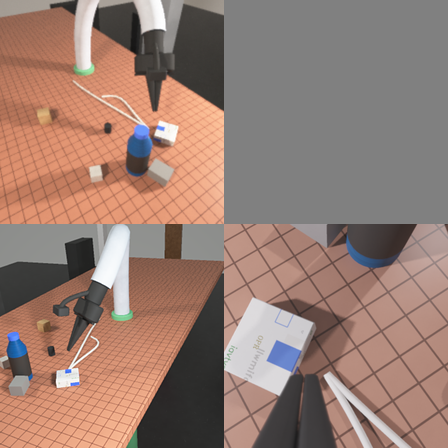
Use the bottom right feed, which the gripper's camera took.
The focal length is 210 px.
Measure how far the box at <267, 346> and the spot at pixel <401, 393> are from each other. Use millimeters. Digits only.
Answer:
118
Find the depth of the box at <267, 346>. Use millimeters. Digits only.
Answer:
160
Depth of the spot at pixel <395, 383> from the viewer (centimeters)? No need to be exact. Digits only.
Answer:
18
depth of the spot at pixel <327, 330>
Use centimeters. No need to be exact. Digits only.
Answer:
19
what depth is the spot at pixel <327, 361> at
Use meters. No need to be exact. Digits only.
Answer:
0.18
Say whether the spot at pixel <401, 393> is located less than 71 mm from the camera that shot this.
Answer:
no
